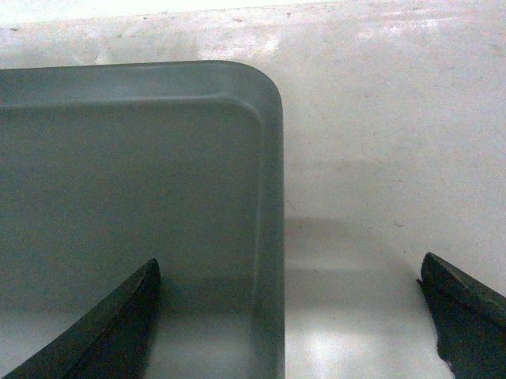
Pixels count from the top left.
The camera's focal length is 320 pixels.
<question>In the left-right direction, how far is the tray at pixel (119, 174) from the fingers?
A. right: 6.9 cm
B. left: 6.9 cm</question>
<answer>B.</answer>
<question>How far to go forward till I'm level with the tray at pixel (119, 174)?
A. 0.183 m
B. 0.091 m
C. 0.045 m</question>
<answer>C.</answer>
